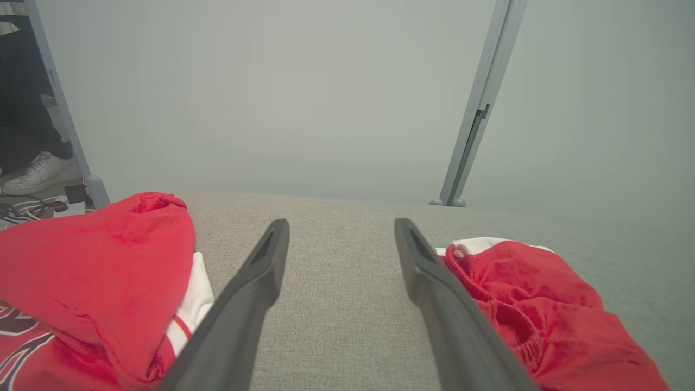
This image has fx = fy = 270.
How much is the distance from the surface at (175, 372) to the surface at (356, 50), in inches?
25.5 in

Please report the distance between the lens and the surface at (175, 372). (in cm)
5.2 cm

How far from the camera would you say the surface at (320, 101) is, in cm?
62.9 cm

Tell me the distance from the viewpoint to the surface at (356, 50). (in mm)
577 mm

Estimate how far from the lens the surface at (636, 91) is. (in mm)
623 mm

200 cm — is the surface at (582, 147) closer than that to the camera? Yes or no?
Yes

